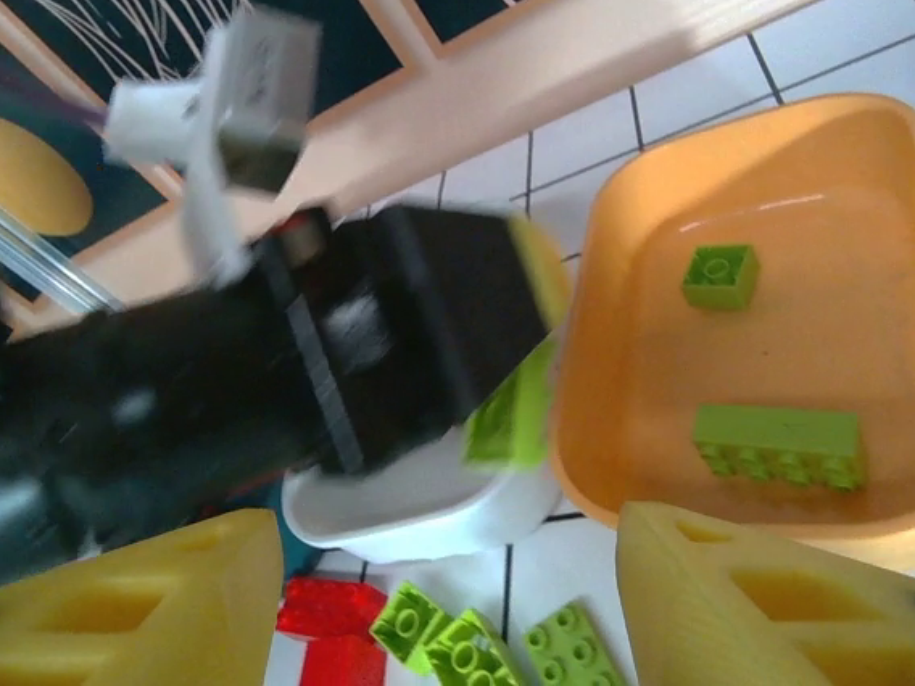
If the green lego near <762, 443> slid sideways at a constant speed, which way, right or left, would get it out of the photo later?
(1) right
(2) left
(2) left

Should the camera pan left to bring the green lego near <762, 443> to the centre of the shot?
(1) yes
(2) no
(2) no

